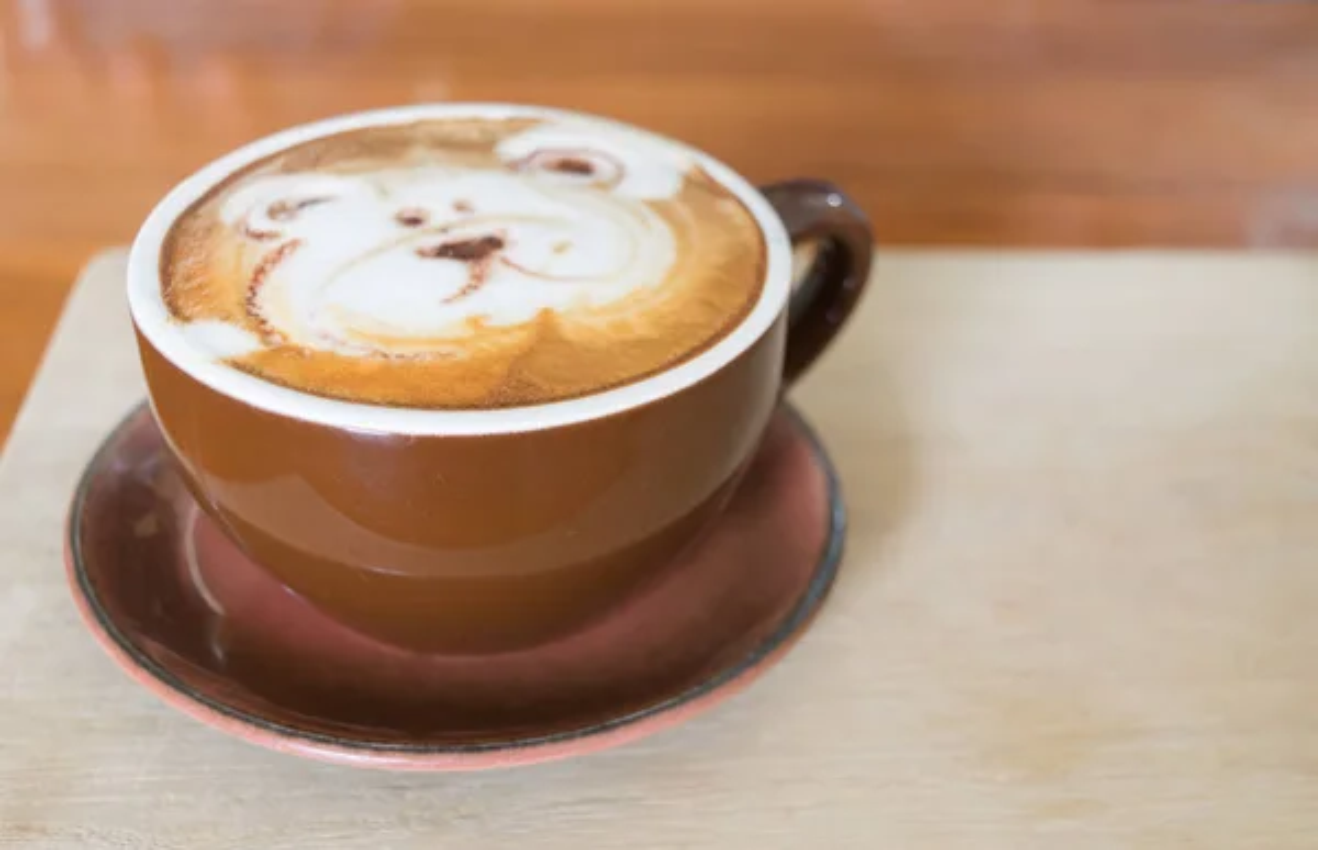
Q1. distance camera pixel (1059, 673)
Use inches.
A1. roughly 15.3 inches

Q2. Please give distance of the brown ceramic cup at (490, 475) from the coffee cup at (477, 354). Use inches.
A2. roughly 0.9 inches

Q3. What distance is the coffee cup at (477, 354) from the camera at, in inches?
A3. roughly 13.5 inches

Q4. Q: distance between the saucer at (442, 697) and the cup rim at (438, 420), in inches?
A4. roughly 2.4 inches

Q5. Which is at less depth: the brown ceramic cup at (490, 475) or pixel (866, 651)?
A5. the brown ceramic cup at (490, 475)

